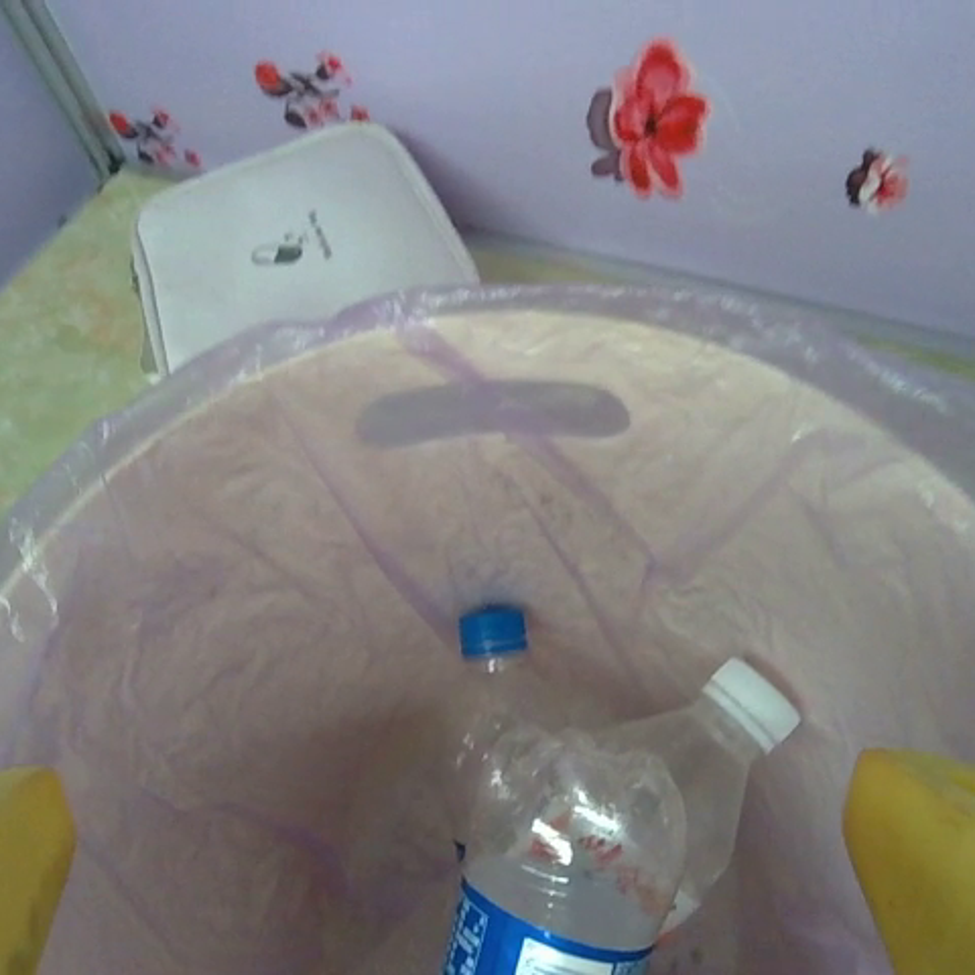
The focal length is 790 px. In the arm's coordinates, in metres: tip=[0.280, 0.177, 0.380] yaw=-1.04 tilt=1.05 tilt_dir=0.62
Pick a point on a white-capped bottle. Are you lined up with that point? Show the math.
White-capped bottle: pixel (740, 722)
Where the gripper would land if it went straight down: (537, 929)
Gap right in the picture ≈ 0.075 m
Gap up in the picture ≈ 0.070 m
Picture right, in the arm's axes = (cos(yaw), sin(yaw)) = (cos(-1.04), sin(-1.04)) = (0.506, -0.862)
Picture up, in the arm's axes = (-sin(yaw), cos(yaw)) = (0.862, 0.506)
Move = gap right × picture right + gap up × picture up = 0.075 × (0.506, -0.862) + 0.070 × (0.862, 0.506) = (0.098, -0.029) m
New position = tip + move = (0.280, 0.177) + (0.098, -0.029) = (0.378, 0.148) m
Length of the move = √(0.098² + (-0.029)²) = 0.102 m
Lined up (within 0.02 m)? 0.102 ≥ 0.02, so no
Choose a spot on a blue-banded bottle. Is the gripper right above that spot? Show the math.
Blue-banded bottle: pixel (567, 864)
Where the gripper would land if it went straight down: (537, 929)
Gap right in the picture ≈ 0.009 m
Gap up in the picture ≈ 0.018 m
Picture right, in the arm's axes = (cos(yaw), sin(yaw)) = (cos(-1.04), sin(-1.04)) = (0.506, -0.862)
Picture up, in the arm's axes = (-sin(yaw), cos(yaw)) = (0.862, 0.506)
Move = gap right × picture right + gap up × picture up = 0.009 × (0.506, -0.862) + 0.018 × (0.862, 0.506) = (0.020, 0.001) m
New position = tip + move = (0.280, 0.177) + (0.020, 0.001) = (0.300, 0.178) m
Length of the move = √(0.020² + 0.001²) = 0.02002 m
Lined up (within 0.02 m)? 0.02002 ≥ 0.02, so no
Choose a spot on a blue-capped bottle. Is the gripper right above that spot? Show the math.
Blue-capped bottle: pixel (492, 634)
Where the gripper would land if it went straight down: (537, 929)
Gap right in the picture ≈ -0.016 m
Gap up in the picture ≈ 0.125 m
Picture right, in the arm's axes = (cos(yaw), sin(yaw)) = (cos(-1.04), sin(-1.04)) = (0.506, -0.862)
Picture up, in the arm's axes = (-sin(yaw), cos(yaw)) = (0.862, 0.506)
Move = gap right × picture right + gap up × picture up = -0.016 × (0.506, -0.862) + 0.125 × (0.862, 0.506) = (0.100, 0.077) m
New position = tip + move = (0.280, 0.177) + (0.100, 0.077) = (0.380, 0.254) m
Length of the move = √(0.100² + 0.077²) = 0.126 m
Lined up (within 0.02 m)? 0.126 ≥ 0.02, so no
